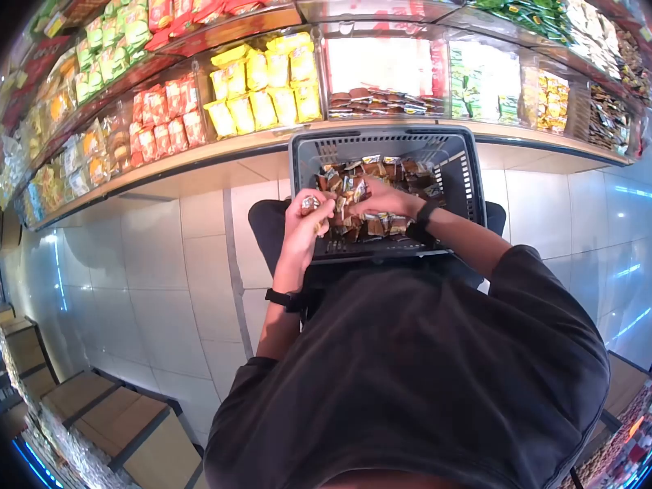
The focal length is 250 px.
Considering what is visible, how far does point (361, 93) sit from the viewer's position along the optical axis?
540mm

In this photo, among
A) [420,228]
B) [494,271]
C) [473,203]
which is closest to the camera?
[494,271]

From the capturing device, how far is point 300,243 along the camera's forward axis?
0.42 m

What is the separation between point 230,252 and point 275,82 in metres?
0.91

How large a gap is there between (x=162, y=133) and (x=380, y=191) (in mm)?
600

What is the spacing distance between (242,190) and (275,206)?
2.022 ft

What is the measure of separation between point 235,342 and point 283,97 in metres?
1.19

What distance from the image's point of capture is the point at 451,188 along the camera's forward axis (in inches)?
26.92

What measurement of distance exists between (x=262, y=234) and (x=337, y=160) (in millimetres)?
325

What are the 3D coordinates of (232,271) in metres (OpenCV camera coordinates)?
(-0.474, 0.137, 1.207)

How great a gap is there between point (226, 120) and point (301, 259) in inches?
15.73

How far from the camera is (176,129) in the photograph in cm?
53.3

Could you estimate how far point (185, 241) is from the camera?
4.039 ft

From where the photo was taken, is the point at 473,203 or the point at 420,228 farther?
the point at 473,203

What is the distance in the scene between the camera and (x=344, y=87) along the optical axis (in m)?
0.57

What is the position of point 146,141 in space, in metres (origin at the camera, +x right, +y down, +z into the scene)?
(-0.521, -0.292, 0.538)

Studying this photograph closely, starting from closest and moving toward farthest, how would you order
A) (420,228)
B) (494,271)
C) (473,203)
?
(494,271) < (420,228) < (473,203)

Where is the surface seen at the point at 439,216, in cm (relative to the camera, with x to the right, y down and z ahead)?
(21.2, -5.3, 43.6)

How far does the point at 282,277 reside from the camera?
1.417ft

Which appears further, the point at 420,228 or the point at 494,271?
the point at 420,228

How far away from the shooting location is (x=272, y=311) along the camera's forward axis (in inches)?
17.07

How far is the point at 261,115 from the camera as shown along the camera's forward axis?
0.53m
